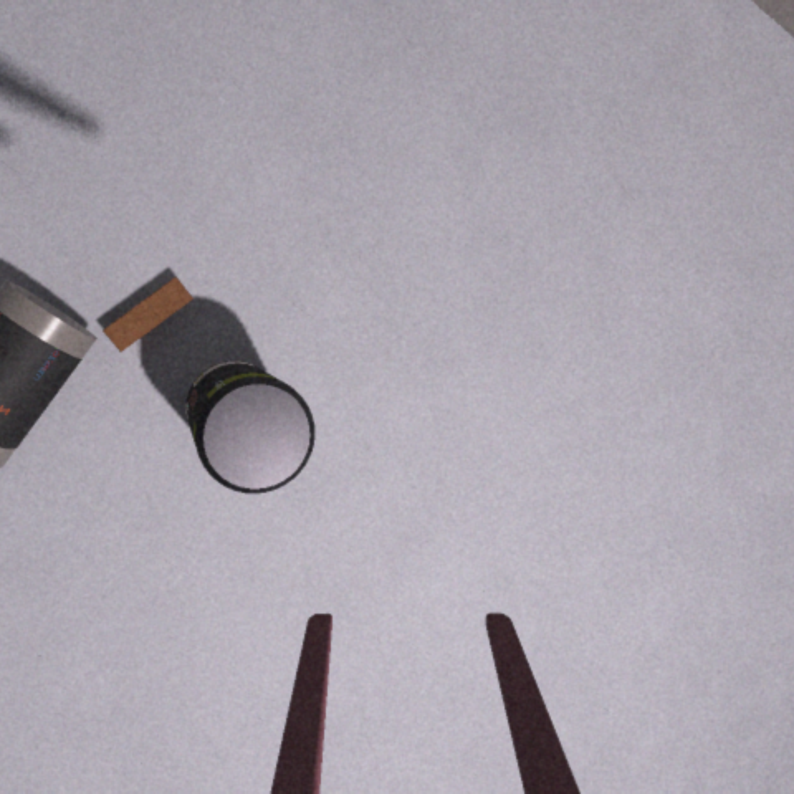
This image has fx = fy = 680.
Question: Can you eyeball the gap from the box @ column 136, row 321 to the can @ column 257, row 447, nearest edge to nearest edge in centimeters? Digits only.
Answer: 4

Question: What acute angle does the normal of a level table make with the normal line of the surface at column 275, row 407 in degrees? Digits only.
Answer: 0

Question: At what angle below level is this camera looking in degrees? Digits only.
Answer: 69

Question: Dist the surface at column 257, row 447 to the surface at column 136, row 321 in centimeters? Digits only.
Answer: 14

